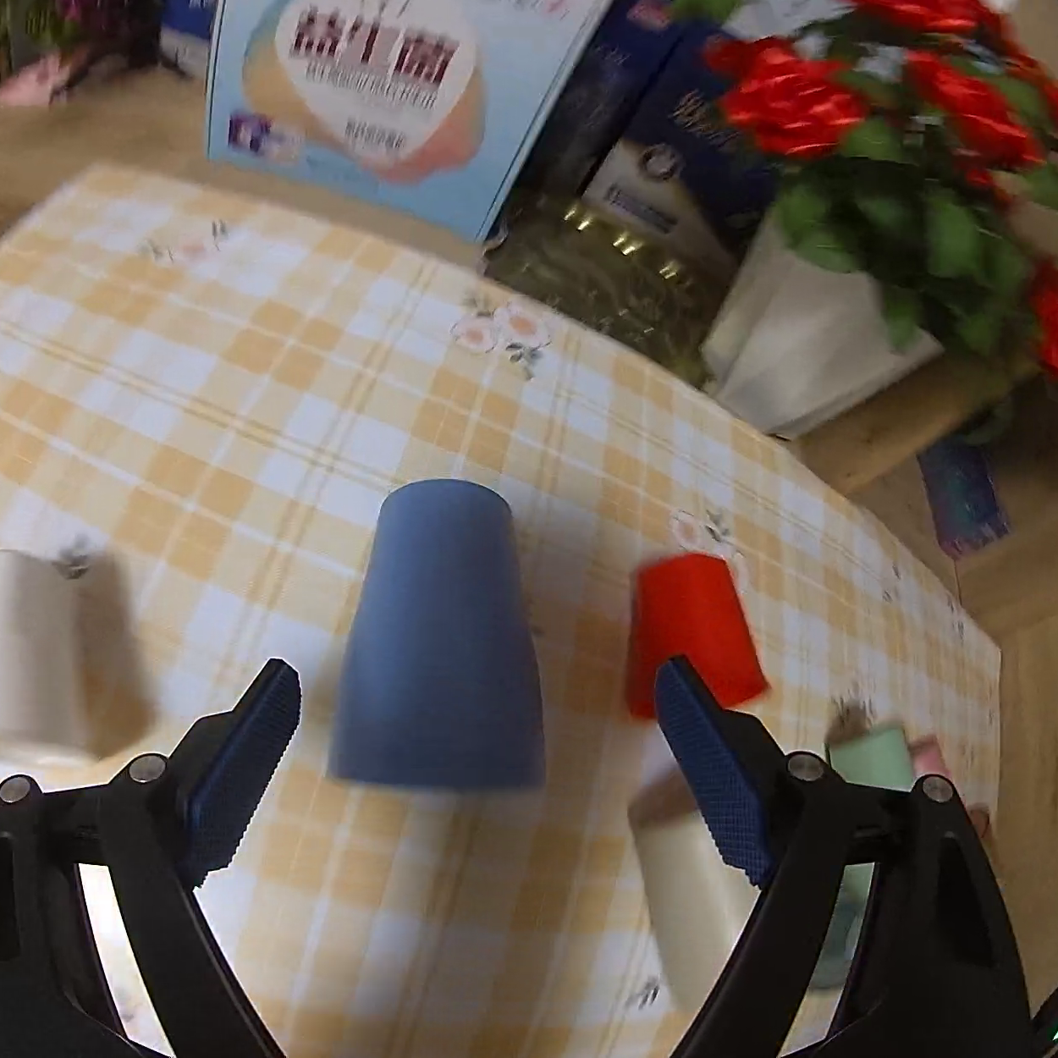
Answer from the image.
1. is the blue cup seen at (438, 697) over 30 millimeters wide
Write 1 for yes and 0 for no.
1
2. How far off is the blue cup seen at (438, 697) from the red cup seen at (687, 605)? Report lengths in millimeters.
It comes to 124 millimeters.
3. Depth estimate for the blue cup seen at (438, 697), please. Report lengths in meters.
I'd say 0.139 meters.
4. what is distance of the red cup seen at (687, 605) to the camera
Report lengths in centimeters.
About 20.9 centimeters.
